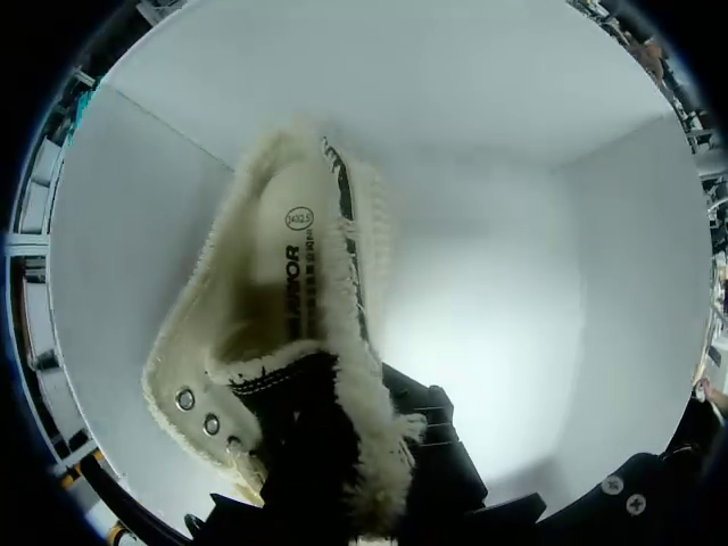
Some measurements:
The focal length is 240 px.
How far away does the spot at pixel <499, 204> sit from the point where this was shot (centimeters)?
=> 15.2 centimeters
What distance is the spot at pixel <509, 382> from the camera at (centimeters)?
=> 15.9 centimeters
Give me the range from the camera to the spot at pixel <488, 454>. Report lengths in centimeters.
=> 16.2 centimeters
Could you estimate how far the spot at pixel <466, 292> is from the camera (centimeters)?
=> 15.5 centimeters
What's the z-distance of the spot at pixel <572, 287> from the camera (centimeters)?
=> 15.7 centimeters
